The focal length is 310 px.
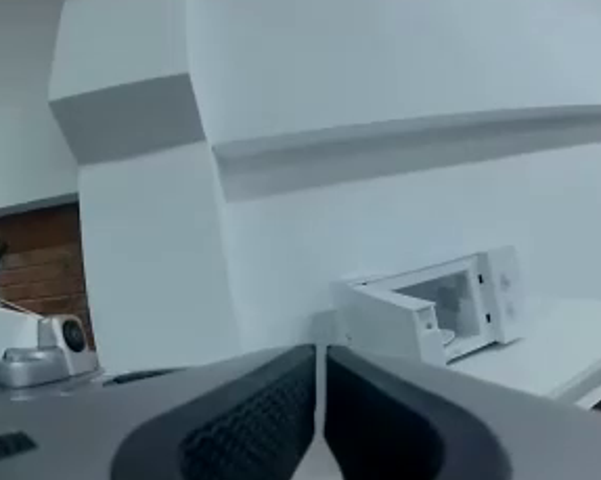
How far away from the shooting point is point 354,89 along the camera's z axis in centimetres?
95.4

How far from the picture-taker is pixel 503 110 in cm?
100.3

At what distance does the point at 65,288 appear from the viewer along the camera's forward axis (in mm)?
986

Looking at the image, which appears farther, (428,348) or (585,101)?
(585,101)

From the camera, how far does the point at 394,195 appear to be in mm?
1097

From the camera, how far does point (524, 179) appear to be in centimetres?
114.7

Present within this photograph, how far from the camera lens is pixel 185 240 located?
848 mm

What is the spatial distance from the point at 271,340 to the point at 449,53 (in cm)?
123.1

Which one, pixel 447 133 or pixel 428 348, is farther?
pixel 447 133

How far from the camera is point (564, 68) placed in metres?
1.05

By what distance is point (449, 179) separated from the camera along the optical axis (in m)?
1.12

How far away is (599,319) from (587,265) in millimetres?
751

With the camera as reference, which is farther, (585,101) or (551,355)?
(585,101)

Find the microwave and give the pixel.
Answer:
(438, 304)

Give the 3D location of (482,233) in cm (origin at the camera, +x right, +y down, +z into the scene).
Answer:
(70.3, -1.1, 111.0)

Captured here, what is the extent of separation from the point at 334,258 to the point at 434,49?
0.88m

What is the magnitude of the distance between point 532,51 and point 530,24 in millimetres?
189

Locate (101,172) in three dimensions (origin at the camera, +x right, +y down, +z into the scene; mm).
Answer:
(-590, -183, 845)
